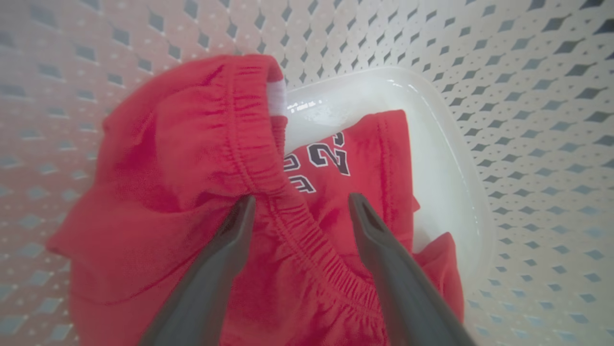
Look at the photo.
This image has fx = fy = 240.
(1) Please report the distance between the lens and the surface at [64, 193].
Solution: 5.0 inches
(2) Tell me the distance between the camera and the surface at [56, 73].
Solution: 3.3 inches
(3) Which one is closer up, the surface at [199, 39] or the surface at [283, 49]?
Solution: The surface at [199, 39]
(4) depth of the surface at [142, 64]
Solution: 4.1 inches
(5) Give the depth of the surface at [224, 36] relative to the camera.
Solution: 4.5 inches
